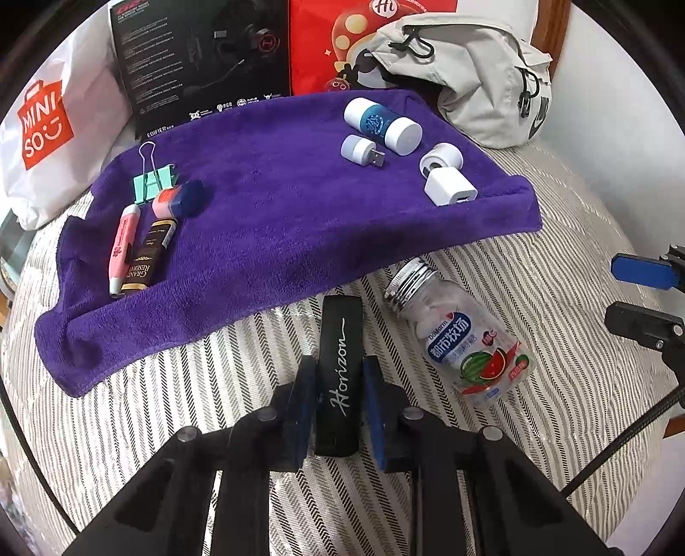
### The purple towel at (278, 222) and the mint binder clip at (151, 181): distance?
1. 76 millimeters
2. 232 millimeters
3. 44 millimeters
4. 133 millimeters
4

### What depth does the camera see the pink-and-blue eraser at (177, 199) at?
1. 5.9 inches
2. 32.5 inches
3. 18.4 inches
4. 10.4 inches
1

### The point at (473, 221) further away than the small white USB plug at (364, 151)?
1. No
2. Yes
1

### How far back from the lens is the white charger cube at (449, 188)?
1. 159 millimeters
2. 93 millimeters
1

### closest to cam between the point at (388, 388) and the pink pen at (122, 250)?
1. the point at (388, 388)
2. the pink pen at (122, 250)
1

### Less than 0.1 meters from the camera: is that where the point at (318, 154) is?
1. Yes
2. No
2

